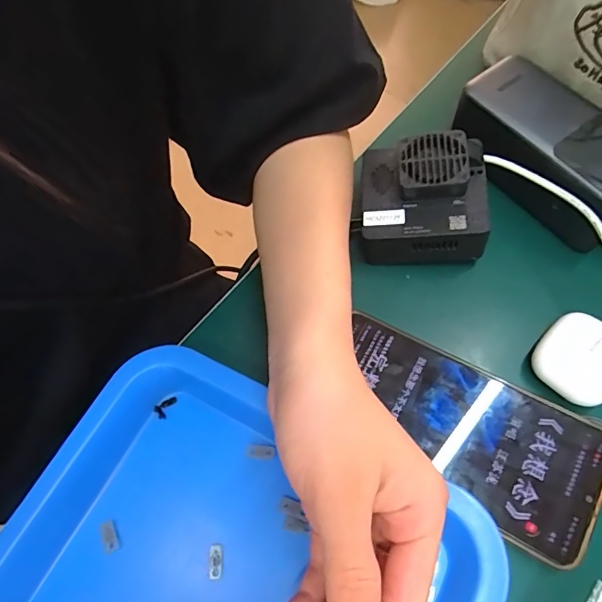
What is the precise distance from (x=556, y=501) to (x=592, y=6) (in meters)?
0.28

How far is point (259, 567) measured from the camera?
222 millimetres

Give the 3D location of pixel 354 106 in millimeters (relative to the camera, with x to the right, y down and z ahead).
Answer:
(32, -116, 266)

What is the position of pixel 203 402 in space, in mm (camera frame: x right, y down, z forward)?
(-59, 61, 267)

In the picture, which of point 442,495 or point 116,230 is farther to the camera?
point 116,230

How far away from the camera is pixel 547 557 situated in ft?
0.69

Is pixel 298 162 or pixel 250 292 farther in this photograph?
pixel 250 292

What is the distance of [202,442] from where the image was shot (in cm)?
25.8

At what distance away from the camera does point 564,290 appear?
0.28 metres

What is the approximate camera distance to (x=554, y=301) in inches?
10.93

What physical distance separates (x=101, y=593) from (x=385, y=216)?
263mm

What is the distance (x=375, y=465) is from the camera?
0.16 meters

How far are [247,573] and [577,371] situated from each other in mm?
206

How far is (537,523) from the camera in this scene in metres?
0.21

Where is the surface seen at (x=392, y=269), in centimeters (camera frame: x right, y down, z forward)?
(6.2, -2.1, 29.8)

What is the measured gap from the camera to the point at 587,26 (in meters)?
0.26

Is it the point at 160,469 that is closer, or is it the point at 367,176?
the point at 160,469

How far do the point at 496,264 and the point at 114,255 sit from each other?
24.2 cm

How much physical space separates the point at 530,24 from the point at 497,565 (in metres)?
0.32

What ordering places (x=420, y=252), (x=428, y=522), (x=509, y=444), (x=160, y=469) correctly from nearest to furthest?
(x=428, y=522) → (x=509, y=444) → (x=160, y=469) → (x=420, y=252)

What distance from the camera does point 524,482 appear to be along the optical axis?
224 mm

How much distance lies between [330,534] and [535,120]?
27.1 cm

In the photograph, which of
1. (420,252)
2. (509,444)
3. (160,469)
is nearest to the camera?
(509,444)
